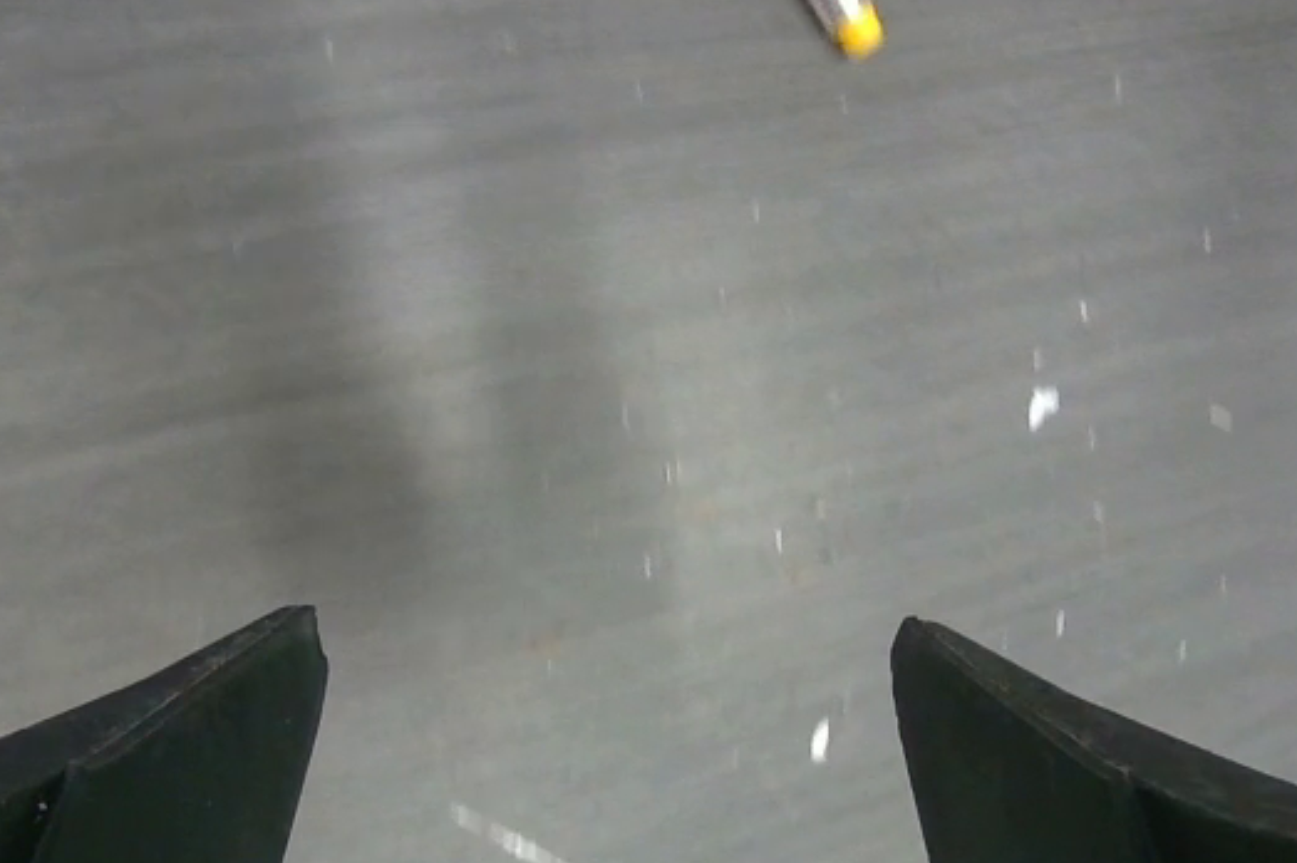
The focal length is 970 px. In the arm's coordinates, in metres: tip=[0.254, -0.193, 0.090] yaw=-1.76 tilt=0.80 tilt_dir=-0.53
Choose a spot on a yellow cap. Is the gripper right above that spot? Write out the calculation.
Yellow cap: at (859, 35)
Going straight down, the gripper lands at: (501, 553)
Error right in the image ≈ 0.080 m
Error up in the image ≈ 0.116 m
Image right, in the arm's axes = (cos(yaw), sin(yaw)) = (cos(-1.76), sin(-1.76)) = (-0.188, -0.982)
Image up, in the arm's axes = (-sin(yaw), cos(yaw)) = (0.982, -0.188)
Move = error right × image right + error up × image up = 0.080 × (-0.188, -0.982) + 0.116 × (0.982, -0.188) = (0.099, -0.100) m
New position = tip + move = (0.254, -0.193) + (0.099, -0.100) = (0.353, -0.293) m
Distance to move = √(0.099² + (-0.100)²) = 0.141 m
Lined up (within 0.02 m)? 0.141 ≥ 0.02, so no
